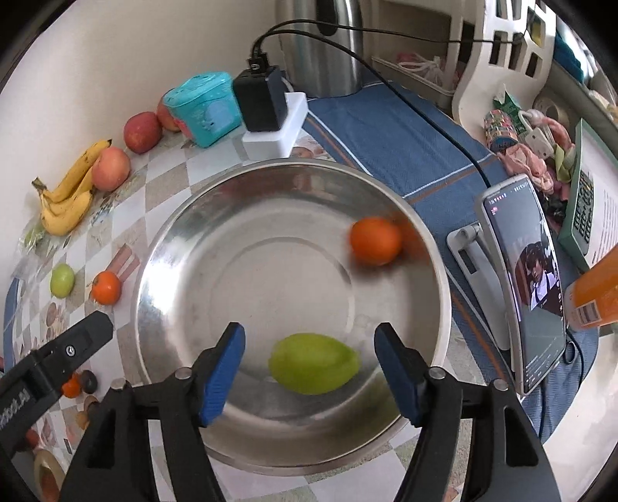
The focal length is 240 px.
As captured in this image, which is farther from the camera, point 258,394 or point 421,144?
point 421,144

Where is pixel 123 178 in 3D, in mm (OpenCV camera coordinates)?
(-288, -135, 268)

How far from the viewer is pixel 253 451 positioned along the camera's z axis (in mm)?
113

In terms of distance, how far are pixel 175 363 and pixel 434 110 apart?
0.440m

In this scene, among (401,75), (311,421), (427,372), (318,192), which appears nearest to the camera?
(427,372)

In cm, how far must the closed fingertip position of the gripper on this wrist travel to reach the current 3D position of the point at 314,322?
3.9

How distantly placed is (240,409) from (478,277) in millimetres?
213

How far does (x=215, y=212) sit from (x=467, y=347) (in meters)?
0.238

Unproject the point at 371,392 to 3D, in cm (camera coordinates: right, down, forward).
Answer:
(4.2, 8.4, 13.7)

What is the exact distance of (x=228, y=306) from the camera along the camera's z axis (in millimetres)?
179

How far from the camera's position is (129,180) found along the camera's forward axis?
0.273 metres

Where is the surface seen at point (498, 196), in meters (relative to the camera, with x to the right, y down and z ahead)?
(0.125, -0.045, 0.113)

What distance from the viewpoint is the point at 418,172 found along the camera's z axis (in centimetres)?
21.3

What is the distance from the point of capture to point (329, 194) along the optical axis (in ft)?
0.626

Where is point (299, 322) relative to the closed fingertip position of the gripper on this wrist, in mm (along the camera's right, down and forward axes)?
(-7, 5, 40)

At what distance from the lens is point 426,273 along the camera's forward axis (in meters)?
0.144

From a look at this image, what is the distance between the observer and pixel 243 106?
186mm

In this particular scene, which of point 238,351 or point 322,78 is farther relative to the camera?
point 322,78

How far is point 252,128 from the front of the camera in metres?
0.214

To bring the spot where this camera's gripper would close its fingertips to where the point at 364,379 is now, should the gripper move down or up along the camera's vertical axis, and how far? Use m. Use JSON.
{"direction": "down", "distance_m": 0.041}

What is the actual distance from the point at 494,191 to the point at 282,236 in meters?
0.167

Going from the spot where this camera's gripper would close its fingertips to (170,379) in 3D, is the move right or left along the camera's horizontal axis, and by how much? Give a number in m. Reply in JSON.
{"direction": "left", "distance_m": 0.050}

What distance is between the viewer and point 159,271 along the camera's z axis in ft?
0.572

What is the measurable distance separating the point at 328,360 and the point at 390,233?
94mm

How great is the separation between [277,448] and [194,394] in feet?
0.301

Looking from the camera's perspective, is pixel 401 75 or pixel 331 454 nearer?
pixel 331 454

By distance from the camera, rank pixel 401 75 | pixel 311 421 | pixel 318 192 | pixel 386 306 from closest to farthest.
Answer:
pixel 311 421, pixel 386 306, pixel 318 192, pixel 401 75
